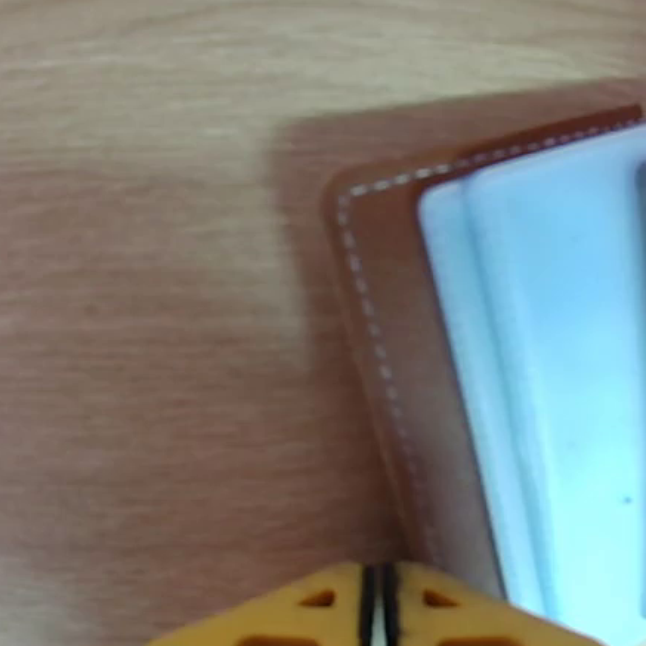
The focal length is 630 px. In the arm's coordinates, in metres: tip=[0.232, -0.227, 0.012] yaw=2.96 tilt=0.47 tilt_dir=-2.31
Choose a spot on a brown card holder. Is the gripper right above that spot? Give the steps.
Brown card holder: pixel (371, 221)
Going straight down, the gripper lands at: (369, 562)
Offset right in the image ≈ -0.001 m
Offset up in the image ≈ 0.057 m
Image right, in the arm's axes = (cos(yaw), sin(yaw)) = (cos(2.96), sin(2.96)) = (-0.984, 0.181)
Image up, in the arm's axes = (-sin(yaw), cos(yaw)) = (-0.181, -0.984)
Move = offset right * image right + offset up * image up = -0.001 * (-0.984, 0.181) + 0.057 * (-0.181, -0.984) = (-0.009, -0.056) m
Goal = tip + move = (0.232, -0.227) + (-0.009, -0.056) = (0.223, -0.283) m
Length of the move = sqrt((-0.009)^2 + (-0.056)^2) = 0.057 m
Lined up (within 0.02 m)? 0.057 >= 0.02, so no
